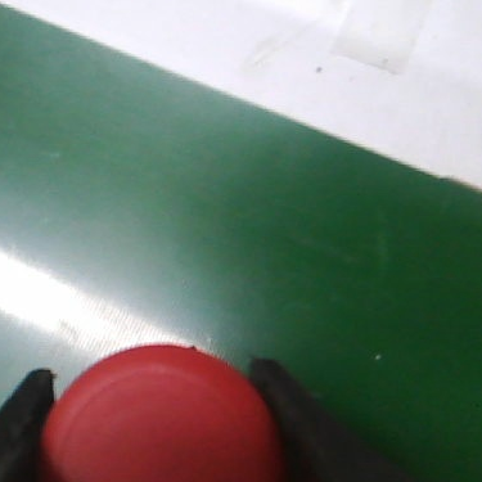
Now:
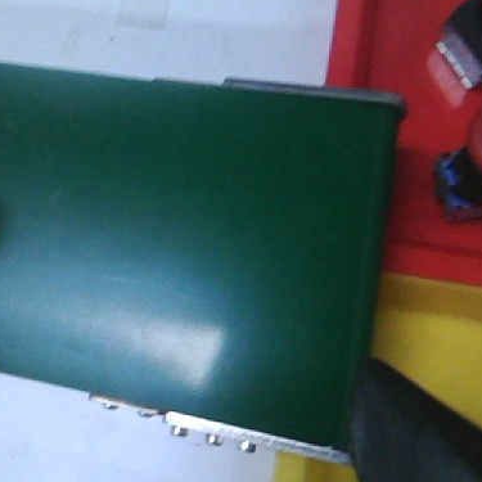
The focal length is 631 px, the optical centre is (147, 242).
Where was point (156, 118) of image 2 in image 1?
[442, 251]
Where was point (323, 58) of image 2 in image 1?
out of view
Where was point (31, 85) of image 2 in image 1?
[237, 136]
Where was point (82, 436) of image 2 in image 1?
out of view
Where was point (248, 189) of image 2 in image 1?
out of view
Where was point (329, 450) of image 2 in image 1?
out of view
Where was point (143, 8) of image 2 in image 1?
[374, 36]
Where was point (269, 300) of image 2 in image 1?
out of view
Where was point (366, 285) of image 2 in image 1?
out of view
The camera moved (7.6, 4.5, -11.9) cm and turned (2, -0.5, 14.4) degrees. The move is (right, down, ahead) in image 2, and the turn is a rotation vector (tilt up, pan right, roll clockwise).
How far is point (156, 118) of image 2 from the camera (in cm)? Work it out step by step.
Same point in image 1: (442, 251)
Lens distortion: small
Without the rotation = (442, 251) rotated by (-2, 0.5, -14.4) degrees = (444, 198)
Disparity in x = 444 - 156 = 288 px
Pixels from centre = 444 - 147 = 297 px
Depth = (focal length * move right - pixels from centre * move ahead) / disparity = (631 * 7.6 - 297 * (-11.9)) / 288 = (4795.6 - (-3534.3)) / 288 = 8329.9 / 288 = 28.9 cm
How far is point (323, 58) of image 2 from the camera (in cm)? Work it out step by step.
Same point in image 1: out of view, so can't triangulate
Estimated depth ~ 35.7 cm
